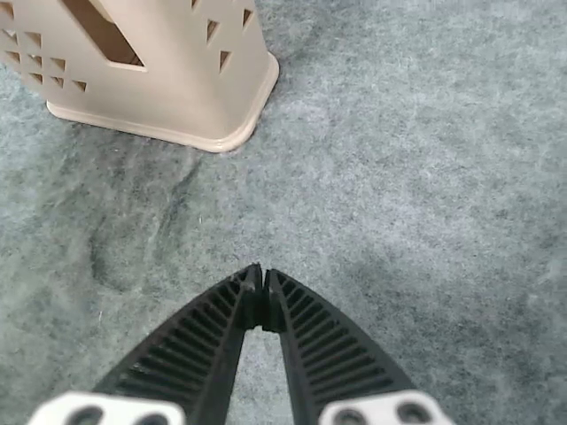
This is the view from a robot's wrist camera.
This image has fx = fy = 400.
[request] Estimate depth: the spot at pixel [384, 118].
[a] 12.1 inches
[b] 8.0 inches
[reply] [b]
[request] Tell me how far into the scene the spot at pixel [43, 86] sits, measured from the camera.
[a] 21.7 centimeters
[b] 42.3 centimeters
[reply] [a]
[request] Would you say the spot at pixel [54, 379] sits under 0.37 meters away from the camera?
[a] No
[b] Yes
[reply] [b]
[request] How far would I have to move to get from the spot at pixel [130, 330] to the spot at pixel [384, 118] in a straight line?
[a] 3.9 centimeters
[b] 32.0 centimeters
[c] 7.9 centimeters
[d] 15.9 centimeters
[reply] [d]
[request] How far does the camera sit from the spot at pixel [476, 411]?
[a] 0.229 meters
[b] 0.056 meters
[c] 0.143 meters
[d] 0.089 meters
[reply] [c]
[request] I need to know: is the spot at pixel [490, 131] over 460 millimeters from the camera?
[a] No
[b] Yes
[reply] [a]
